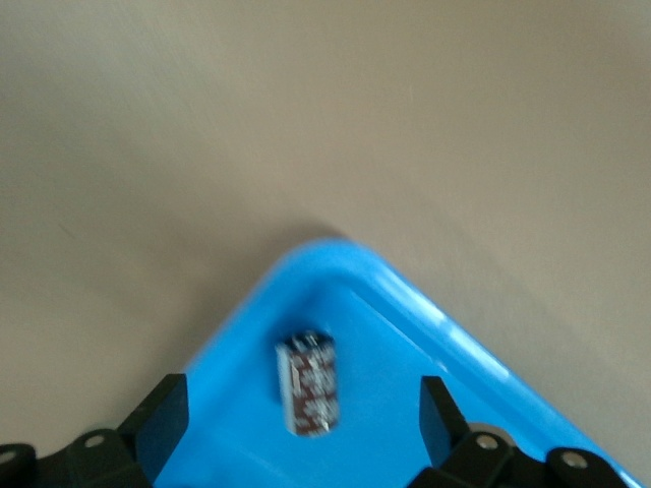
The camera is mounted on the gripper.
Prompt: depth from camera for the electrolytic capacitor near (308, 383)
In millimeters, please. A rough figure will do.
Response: 191 millimeters

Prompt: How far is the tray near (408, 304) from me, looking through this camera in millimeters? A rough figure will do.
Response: 188 millimeters

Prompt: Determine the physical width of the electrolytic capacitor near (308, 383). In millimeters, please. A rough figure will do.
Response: 29 millimeters

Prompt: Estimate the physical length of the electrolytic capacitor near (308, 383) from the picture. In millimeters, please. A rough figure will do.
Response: 52 millimeters

